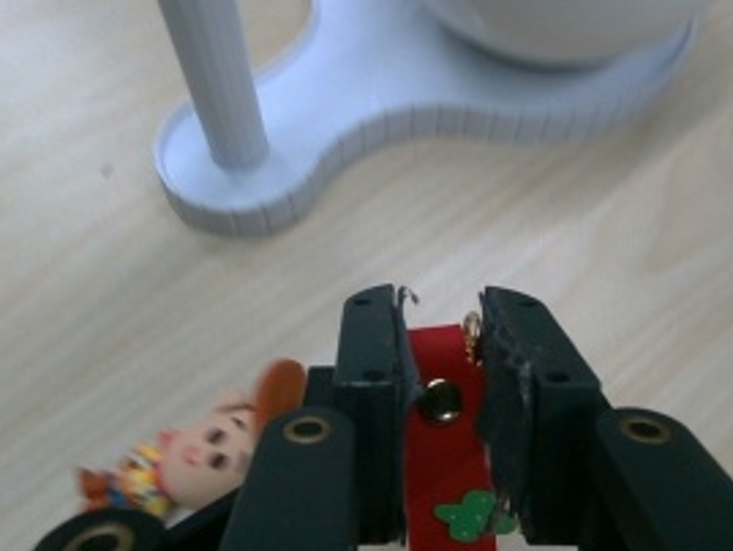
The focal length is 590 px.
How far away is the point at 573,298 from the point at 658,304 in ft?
0.091

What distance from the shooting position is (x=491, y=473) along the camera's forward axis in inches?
3.43

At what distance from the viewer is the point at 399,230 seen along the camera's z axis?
8.04 inches

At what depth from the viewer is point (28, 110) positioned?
9.28 inches

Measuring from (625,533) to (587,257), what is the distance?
0.151m

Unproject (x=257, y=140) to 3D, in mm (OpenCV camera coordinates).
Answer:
(-35, -44, 196)

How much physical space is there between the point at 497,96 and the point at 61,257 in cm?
16.2

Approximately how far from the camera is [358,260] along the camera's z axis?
199 mm

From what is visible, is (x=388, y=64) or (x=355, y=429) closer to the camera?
(x=355, y=429)

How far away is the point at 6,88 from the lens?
9.51 inches

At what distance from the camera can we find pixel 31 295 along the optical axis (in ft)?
0.646

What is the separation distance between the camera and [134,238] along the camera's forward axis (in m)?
0.206

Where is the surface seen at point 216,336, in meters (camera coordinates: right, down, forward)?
(-0.047, 0.019, 0.188)

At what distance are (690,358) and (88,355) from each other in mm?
188

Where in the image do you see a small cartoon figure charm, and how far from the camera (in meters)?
[189,462], 0.156 meters

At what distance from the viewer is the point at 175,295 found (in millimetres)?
195

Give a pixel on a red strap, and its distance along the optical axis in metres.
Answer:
[442,511], 0.089 metres

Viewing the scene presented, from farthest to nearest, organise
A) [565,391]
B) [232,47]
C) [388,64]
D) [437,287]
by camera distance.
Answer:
[388,64], [437,287], [232,47], [565,391]
